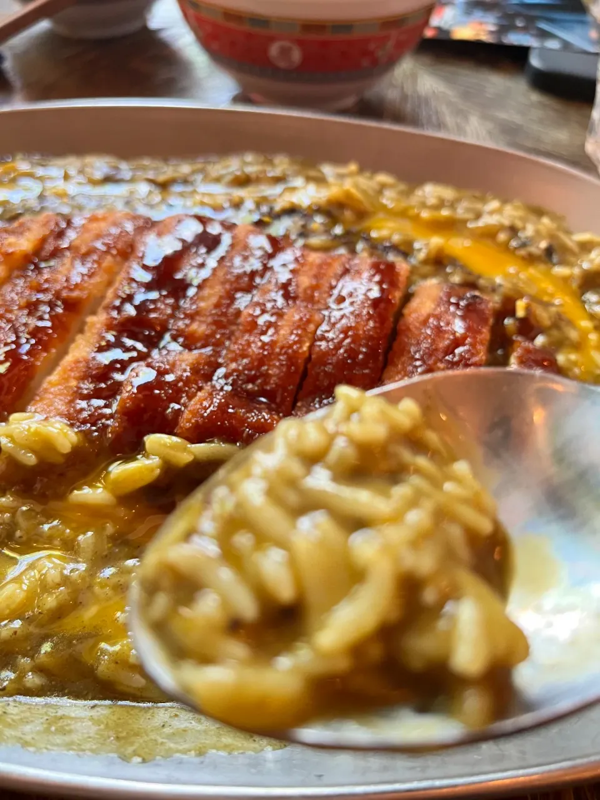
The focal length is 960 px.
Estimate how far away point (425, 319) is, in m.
0.28
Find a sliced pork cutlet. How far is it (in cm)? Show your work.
Location: (193, 340)
Edge pixels: (119, 450), (263, 234)
Apparent span = sqrt((263 - 119)^2 + (450 - 234)^2) = 260 px
Actual span: about 7.3 cm
Distance from the camera = focal length * actual span / apparent span = 960 * 7.3 / 260 = 27.0 cm
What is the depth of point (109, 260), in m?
0.29
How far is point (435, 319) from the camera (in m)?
0.28
